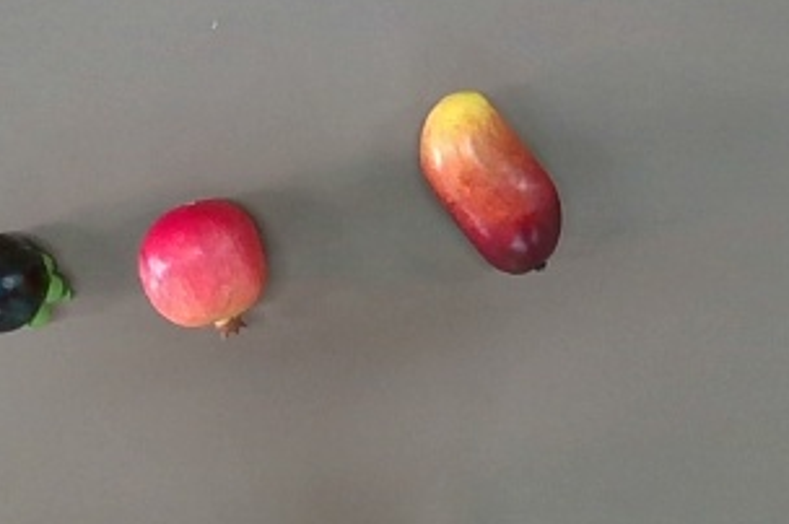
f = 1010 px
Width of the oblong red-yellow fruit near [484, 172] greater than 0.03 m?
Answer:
yes
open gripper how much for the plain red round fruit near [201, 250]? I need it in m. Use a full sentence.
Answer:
The breadth of the plain red round fruit near [201, 250] is about 0.077 m.
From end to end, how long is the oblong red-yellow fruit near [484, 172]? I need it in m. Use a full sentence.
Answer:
The overall length of the oblong red-yellow fruit near [484, 172] works out to 0.117 m.
